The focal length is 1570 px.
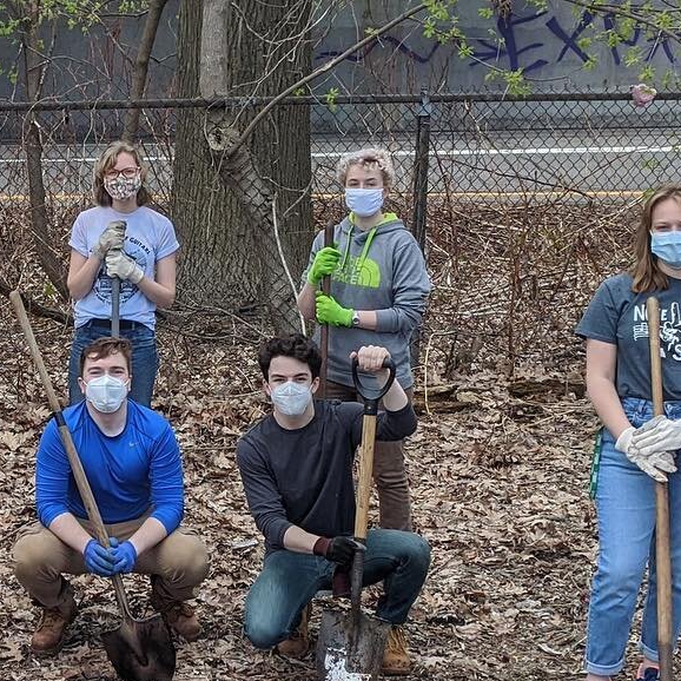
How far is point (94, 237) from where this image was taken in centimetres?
655

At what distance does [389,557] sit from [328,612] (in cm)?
29

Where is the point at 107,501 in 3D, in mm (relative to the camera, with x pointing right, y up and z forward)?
(-838, -579, 5616)

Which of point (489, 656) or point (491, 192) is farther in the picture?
point (491, 192)

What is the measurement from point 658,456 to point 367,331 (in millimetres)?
1392

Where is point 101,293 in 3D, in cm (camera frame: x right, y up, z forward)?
(-101, 20, 662)

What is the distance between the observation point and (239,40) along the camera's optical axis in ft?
31.8

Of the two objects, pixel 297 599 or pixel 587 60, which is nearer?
pixel 297 599

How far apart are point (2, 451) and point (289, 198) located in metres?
2.56

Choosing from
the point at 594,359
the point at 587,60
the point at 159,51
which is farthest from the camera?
the point at 159,51

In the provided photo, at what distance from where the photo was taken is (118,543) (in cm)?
537

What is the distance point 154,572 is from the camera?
5.63 metres

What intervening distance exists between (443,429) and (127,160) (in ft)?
9.78

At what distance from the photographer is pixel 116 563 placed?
17.4ft

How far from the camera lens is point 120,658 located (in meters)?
5.31

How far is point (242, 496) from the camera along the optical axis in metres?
7.61

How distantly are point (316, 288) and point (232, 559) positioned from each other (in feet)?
4.97

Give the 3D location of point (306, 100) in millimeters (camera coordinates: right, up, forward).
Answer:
(-187, 1305, 8618)

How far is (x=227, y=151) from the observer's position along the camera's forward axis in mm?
8465

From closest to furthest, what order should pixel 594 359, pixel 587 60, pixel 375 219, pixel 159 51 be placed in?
1. pixel 594 359
2. pixel 375 219
3. pixel 587 60
4. pixel 159 51

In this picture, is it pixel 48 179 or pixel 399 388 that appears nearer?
pixel 399 388

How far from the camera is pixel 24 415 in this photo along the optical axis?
8.68m

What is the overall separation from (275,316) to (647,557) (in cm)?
406
